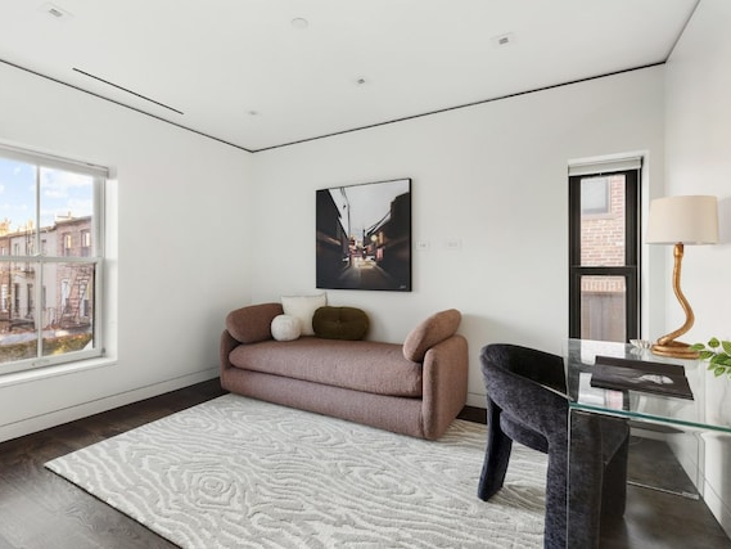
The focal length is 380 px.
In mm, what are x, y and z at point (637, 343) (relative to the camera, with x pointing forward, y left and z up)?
(2088, -1469, -375)

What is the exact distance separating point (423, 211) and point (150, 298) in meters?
2.68

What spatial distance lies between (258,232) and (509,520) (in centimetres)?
376

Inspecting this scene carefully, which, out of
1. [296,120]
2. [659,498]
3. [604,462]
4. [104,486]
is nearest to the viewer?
[604,462]

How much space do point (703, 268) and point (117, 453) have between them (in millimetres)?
3610

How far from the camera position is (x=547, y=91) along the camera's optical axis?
3.05 metres

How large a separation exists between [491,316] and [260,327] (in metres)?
2.15

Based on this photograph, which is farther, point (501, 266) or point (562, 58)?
point (501, 266)

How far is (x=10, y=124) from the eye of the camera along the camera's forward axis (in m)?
2.58

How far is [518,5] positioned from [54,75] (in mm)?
3207

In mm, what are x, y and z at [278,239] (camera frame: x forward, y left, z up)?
(4401, 1030, 406)

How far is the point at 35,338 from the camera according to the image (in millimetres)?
2880

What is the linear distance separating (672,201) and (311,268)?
123 inches

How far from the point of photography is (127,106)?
3.27 meters

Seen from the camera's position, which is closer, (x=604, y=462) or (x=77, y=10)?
(x=604, y=462)

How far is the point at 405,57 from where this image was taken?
258 cm

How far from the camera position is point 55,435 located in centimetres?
266

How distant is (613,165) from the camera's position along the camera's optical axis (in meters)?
2.98

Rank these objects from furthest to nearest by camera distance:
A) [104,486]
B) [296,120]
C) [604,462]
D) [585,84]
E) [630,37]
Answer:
[296,120] > [585,84] > [630,37] > [104,486] > [604,462]

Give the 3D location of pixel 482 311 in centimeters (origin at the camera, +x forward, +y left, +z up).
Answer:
(328, -100, -32)

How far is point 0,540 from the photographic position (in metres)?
1.63

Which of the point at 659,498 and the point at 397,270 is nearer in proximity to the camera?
the point at 659,498

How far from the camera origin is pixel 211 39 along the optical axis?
2.33m
